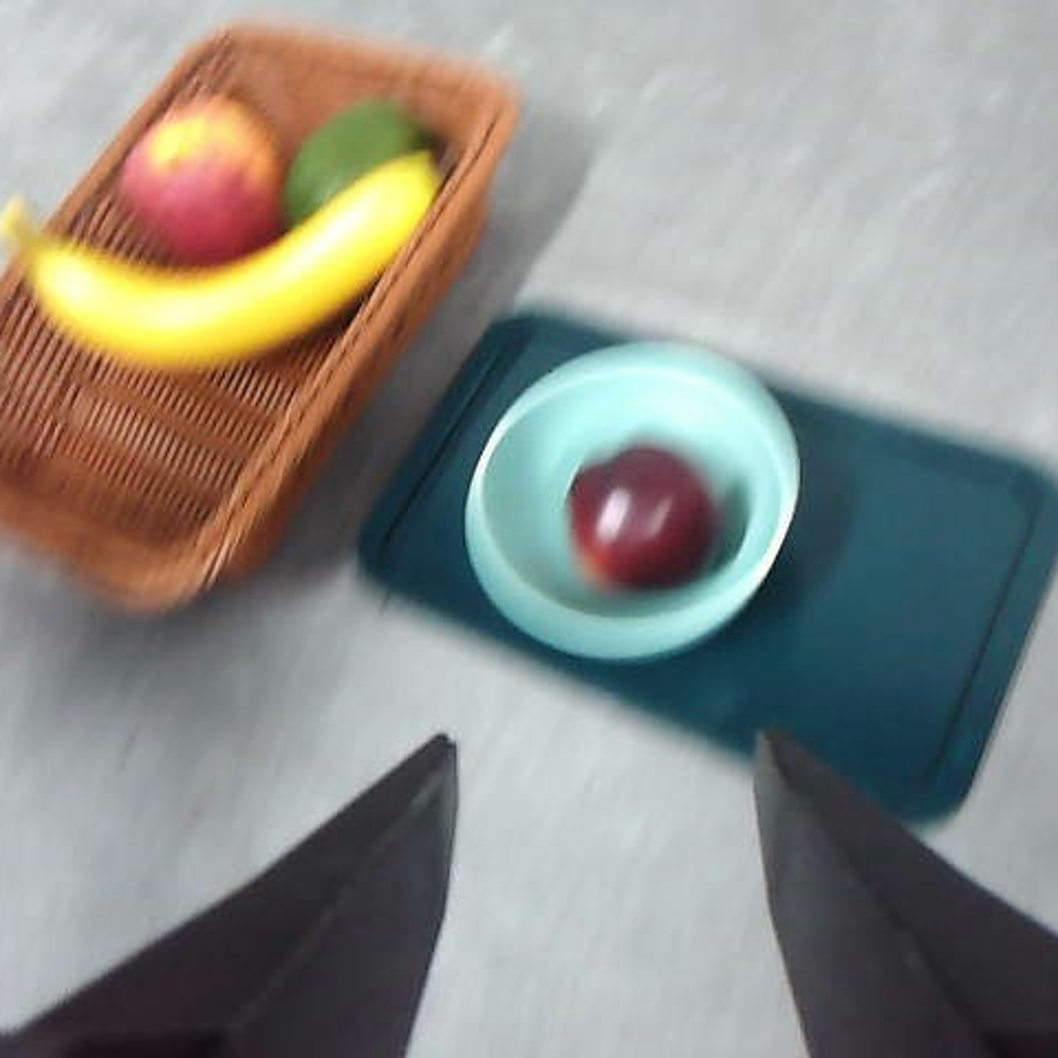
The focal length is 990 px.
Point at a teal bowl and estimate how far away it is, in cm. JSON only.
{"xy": [521, 512], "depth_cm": 39.0}
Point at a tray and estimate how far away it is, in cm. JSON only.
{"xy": [915, 638], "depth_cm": 38.0}
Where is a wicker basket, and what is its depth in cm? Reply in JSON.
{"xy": [76, 452], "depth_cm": 47.6}
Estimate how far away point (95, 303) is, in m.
0.442
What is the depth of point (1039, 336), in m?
0.429
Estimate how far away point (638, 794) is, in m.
0.376
